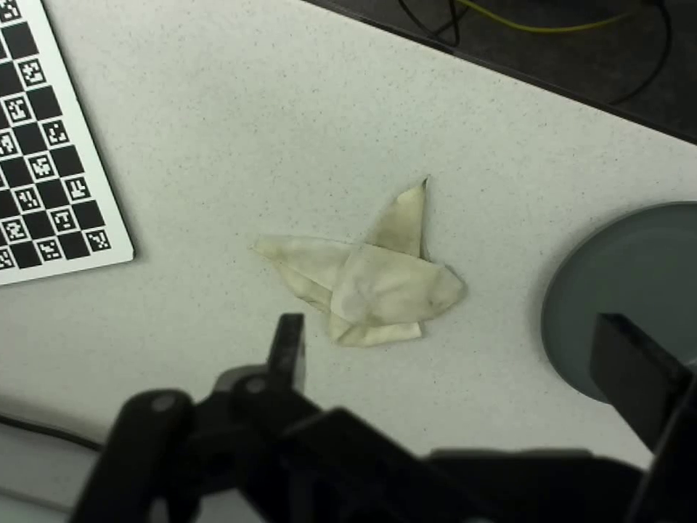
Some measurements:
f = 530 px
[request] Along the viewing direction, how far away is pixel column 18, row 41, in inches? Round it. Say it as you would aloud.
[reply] twenty-one inches
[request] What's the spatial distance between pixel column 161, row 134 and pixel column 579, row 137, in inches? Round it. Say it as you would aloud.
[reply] seventeen inches
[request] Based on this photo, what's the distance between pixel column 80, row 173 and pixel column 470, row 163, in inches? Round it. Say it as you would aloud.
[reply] sixteen inches
